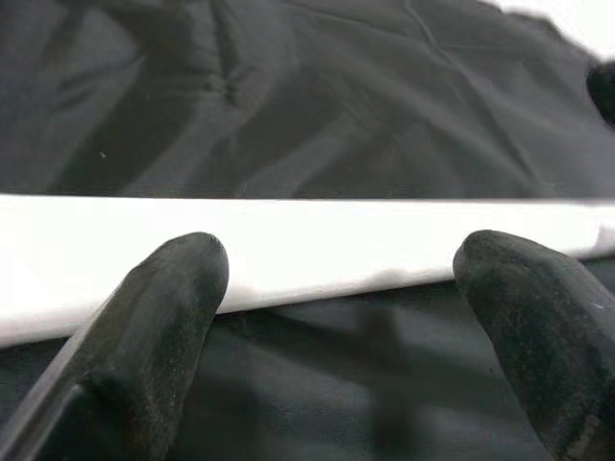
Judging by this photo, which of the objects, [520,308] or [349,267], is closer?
[520,308]

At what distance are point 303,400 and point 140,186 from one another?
0.113 metres

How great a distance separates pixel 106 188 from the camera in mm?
166

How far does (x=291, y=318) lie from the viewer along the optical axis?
14.7 cm

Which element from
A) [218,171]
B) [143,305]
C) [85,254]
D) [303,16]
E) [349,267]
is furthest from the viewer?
[303,16]

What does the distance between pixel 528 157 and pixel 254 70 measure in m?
0.213

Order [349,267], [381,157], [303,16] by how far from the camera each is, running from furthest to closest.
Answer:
[303,16], [381,157], [349,267]

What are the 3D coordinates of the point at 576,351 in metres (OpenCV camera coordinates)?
(0.042, 0.019, 0.062)

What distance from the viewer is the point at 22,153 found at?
0.166 meters

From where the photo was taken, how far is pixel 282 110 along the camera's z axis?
244 mm

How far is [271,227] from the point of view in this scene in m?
0.139

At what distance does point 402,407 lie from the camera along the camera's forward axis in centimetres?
14.0

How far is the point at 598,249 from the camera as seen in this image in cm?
19.0

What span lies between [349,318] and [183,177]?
0.329 ft

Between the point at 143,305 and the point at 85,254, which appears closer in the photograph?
the point at 143,305

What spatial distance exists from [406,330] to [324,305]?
0.036 metres

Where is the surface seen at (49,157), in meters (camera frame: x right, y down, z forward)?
(-0.114, -0.032, 0.169)

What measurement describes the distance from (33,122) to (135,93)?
5.3 centimetres

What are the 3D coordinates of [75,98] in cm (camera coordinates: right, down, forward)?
(-12.0, -6.7, 19.8)

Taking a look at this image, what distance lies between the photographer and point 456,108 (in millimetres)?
327

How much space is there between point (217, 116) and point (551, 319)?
0.197 meters

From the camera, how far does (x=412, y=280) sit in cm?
15.4
